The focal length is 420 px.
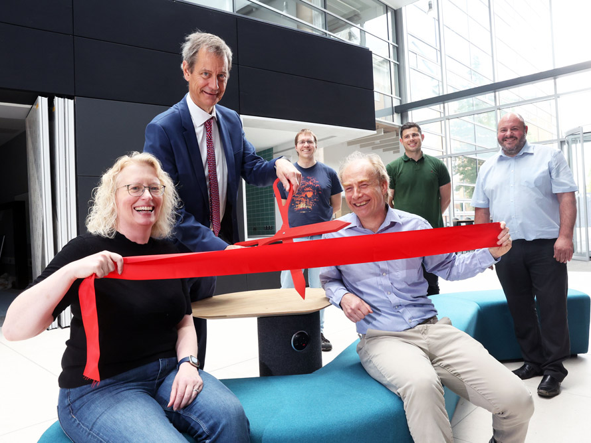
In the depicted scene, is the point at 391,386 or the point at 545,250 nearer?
the point at 391,386

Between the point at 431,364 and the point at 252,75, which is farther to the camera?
the point at 252,75

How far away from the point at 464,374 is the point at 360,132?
5925mm

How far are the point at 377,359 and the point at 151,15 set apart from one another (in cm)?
487

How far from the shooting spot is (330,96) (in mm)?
6372

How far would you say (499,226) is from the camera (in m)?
1.43

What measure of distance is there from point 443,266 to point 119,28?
14.9 ft

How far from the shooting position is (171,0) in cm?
505

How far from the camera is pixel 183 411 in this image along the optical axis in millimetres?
1228

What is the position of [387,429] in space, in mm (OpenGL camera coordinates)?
(292, -662, -1329)

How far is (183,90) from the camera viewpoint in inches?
204

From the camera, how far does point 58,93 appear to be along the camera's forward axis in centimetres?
437

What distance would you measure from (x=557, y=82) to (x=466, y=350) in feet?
31.5

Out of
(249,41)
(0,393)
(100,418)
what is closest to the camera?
(100,418)

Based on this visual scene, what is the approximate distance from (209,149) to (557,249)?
6.46 feet

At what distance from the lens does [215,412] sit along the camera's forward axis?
118cm

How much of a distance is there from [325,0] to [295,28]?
7.02 ft

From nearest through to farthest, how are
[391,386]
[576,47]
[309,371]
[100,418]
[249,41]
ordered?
1. [100,418]
2. [391,386]
3. [309,371]
4. [249,41]
5. [576,47]

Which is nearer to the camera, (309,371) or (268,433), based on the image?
(268,433)

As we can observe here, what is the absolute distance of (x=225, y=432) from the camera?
1149mm

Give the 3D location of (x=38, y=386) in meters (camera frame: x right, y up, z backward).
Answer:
(-1.69, -1.09, -2.81)

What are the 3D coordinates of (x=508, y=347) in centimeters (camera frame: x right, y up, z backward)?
(146, -86, -284)

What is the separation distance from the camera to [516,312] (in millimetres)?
2553
